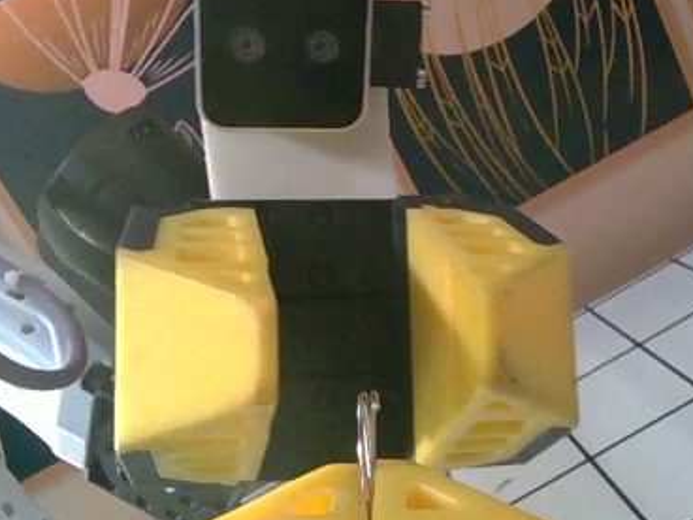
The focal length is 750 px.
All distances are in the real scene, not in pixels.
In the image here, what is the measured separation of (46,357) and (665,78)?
0.69 metres

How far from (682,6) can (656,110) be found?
0.354 feet

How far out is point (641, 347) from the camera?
64.6 cm

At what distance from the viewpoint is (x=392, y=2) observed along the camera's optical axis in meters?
0.19

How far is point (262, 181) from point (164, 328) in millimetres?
83

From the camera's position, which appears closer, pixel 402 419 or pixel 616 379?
pixel 402 419

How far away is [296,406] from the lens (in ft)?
0.59

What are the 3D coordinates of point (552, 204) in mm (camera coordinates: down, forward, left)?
(-59, 783, -218)

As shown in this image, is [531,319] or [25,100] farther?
[25,100]

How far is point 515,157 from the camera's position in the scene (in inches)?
30.18

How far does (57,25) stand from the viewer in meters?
0.68

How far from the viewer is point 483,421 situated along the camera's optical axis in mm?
125

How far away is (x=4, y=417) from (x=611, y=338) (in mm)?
601

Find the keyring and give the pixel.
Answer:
[366, 432]

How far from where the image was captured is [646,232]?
0.80 m

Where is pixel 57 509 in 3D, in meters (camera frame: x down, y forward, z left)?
(0.261, 0.788, 0.302)

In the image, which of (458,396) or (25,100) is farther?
(25,100)

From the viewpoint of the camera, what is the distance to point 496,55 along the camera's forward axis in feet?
2.43
